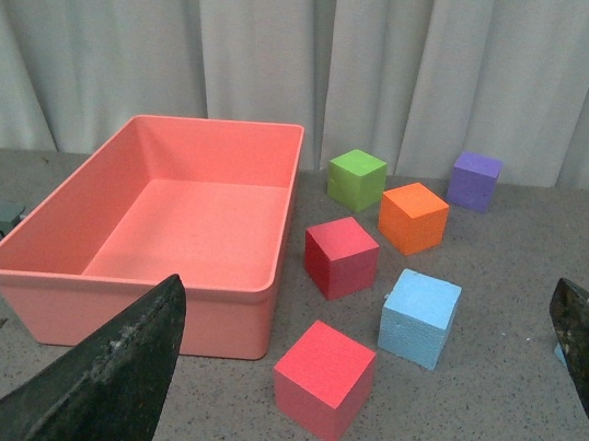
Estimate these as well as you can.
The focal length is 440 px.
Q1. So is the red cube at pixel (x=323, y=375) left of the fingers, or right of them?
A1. Left.

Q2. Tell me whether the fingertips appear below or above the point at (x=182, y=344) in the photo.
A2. Above.

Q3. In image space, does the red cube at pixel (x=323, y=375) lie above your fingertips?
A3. No.

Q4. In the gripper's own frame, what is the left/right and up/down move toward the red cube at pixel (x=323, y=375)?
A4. Left: 0.4 in, down: 8.1 in.

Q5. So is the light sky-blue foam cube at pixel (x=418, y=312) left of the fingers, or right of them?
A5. Right.

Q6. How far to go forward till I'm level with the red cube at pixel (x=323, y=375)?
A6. ~5.8 in.

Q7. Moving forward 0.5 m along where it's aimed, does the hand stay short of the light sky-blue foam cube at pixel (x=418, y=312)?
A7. No.

